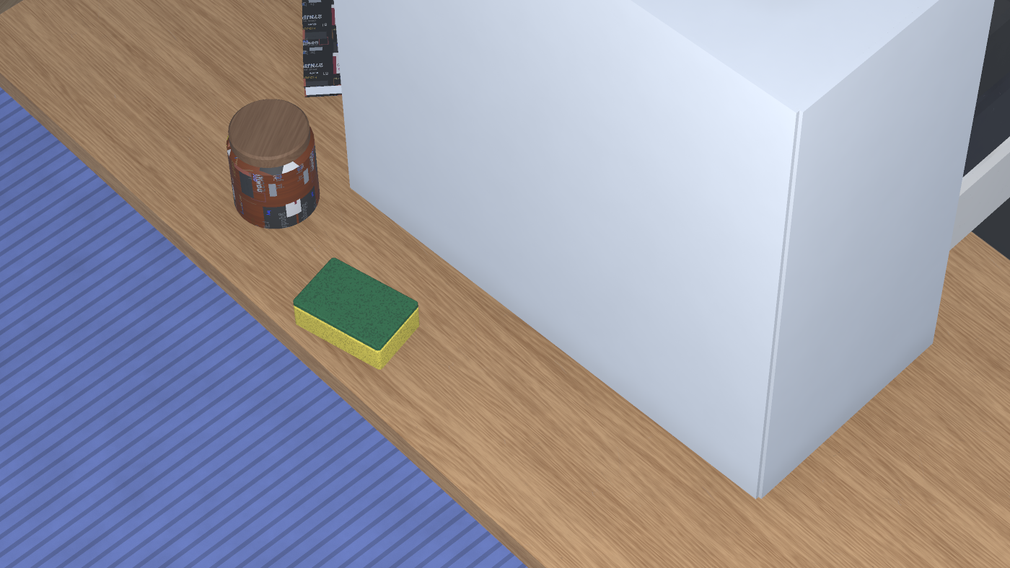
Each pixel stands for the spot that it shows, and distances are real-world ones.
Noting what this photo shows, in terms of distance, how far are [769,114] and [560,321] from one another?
19.28 inches

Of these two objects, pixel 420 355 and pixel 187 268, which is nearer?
pixel 420 355

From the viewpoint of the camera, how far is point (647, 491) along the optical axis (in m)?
2.43

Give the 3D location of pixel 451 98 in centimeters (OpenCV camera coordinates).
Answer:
(-4.6, -16.0, 239.2)

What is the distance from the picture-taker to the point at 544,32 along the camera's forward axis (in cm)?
221.5

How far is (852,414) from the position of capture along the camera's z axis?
2.47 metres

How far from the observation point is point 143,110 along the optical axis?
8.884 ft

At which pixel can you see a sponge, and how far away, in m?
[356,313], 2.506 m

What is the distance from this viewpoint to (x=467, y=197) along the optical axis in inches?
97.58

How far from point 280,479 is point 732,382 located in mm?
1011

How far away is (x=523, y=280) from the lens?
249.6 cm

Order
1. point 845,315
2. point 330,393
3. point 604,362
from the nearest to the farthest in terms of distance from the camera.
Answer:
1. point 845,315
2. point 604,362
3. point 330,393

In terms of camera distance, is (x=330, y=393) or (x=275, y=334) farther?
(x=330, y=393)

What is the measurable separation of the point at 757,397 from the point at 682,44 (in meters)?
0.37

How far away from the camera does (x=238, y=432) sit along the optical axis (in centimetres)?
326.3

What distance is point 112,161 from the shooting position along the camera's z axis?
105.05 inches

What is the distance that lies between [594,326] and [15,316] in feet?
3.75

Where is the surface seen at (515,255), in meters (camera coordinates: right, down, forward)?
(0.009, -0.025, 2.478)
